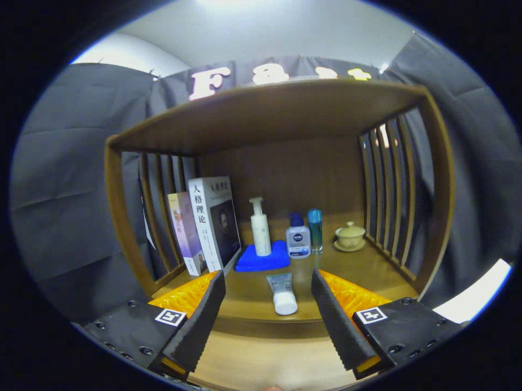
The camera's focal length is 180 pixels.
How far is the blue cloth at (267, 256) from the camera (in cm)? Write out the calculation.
True span ≈ 12.7 cm
Opposite edges: (237, 261), (287, 253)
Span in pixels = √((287 − 237)² + (261 − 253)²) = 51 px
Distance from the camera = focal length × true span / span in pixels = 180 × 12.7 / 51 = 44.8 cm
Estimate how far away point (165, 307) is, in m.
0.074
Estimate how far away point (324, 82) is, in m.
0.169
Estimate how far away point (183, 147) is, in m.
0.397
